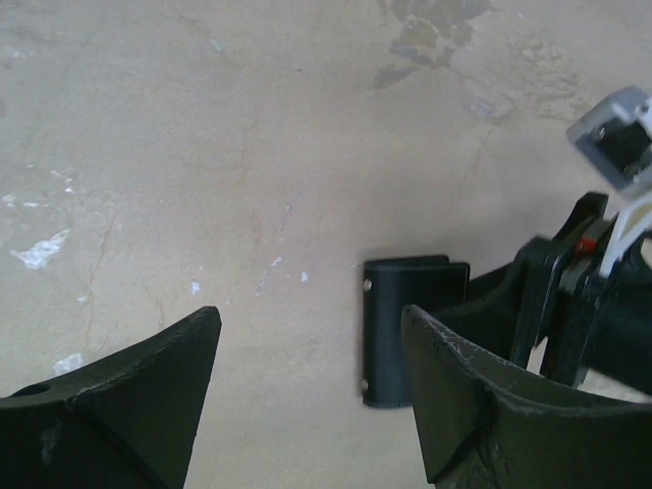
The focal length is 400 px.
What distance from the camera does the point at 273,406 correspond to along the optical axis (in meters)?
0.27

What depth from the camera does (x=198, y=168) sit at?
9.68 inches

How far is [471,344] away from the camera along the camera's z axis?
10.2cm

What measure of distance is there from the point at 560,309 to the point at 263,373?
0.18 m

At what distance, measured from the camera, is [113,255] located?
236 millimetres

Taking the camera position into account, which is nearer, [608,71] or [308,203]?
[308,203]

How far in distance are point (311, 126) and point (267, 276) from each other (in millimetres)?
104

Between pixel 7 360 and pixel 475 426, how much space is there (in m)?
0.26

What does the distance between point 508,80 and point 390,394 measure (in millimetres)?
256

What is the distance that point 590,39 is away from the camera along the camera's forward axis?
1.074 feet

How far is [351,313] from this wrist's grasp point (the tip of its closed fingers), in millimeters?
141

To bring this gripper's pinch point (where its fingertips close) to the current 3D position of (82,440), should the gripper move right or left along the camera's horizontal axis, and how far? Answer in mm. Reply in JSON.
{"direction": "left", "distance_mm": 33}

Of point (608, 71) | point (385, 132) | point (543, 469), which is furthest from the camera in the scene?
point (608, 71)

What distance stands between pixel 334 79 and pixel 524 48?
0.531 feet

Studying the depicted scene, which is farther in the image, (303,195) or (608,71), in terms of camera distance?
(608,71)

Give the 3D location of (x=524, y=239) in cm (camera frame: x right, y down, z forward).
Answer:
(15.9, -0.7, 32.5)

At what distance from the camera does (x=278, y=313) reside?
0.884ft

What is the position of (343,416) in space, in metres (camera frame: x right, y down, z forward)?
(0.009, 0.124, 0.291)

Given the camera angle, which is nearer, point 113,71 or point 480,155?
point 113,71

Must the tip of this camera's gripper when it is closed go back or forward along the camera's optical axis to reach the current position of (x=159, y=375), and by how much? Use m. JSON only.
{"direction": "back", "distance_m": 0.055}

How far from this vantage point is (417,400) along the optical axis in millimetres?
122

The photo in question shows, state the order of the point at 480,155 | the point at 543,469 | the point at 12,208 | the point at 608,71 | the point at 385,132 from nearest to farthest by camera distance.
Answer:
1. the point at 543,469
2. the point at 12,208
3. the point at 385,132
4. the point at 480,155
5. the point at 608,71

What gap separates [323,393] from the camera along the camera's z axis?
0.934ft

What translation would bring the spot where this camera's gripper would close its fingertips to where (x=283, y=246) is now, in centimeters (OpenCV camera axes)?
(-2.4, -2.6, 11.8)

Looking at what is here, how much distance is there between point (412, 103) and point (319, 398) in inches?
8.76

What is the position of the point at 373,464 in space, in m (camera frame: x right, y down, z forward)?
(0.032, 0.166, 0.302)

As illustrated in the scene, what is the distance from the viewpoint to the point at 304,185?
0.27 metres
